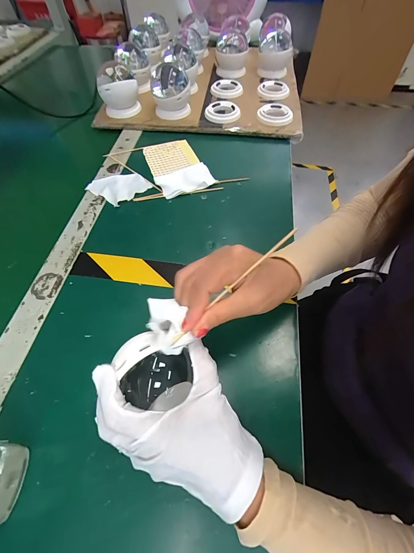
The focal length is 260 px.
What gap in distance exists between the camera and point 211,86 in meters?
0.618

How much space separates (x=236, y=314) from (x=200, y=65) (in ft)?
2.462

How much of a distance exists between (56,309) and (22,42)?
4.164 ft

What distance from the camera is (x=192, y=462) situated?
7.47 inches

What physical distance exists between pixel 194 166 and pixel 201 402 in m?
0.380

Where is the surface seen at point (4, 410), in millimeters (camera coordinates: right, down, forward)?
(-199, 131, 259)

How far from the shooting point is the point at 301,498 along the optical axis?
192 mm

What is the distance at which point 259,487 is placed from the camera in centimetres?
18.6

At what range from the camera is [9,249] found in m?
1.314

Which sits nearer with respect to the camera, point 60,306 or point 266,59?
point 60,306

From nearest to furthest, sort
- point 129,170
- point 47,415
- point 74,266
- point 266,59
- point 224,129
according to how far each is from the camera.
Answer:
point 47,415 < point 74,266 < point 129,170 < point 224,129 < point 266,59

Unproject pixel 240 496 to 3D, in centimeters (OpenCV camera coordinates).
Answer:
(2.4, 15.4, 18.5)

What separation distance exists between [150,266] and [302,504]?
281 millimetres

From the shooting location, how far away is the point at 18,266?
138.8 cm

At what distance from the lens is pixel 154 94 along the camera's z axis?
51.6cm

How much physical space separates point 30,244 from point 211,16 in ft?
4.300

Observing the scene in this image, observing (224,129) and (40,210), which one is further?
(40,210)

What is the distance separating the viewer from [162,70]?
1.654 feet

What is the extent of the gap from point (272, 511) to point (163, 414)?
0.316 ft

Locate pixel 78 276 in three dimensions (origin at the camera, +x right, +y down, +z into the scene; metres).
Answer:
(-0.169, 0.000, 0.346)

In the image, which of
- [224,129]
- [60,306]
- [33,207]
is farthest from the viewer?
[33,207]

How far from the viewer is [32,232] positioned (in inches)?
54.73

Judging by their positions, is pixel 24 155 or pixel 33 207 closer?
pixel 24 155
